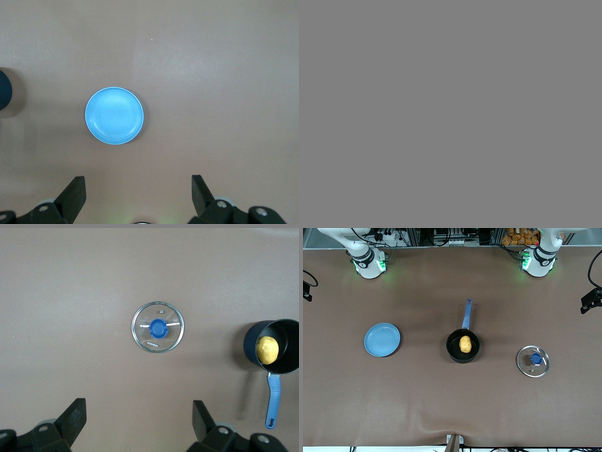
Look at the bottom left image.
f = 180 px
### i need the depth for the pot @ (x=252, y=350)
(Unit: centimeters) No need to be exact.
56 centimeters

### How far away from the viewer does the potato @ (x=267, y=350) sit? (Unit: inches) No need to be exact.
22 inches

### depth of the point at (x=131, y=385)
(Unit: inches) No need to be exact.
25 inches

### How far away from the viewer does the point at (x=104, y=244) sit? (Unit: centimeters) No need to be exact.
58 centimeters

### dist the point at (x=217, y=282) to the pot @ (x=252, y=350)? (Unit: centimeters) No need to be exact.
25 centimeters

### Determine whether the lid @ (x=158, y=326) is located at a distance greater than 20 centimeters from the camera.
Yep

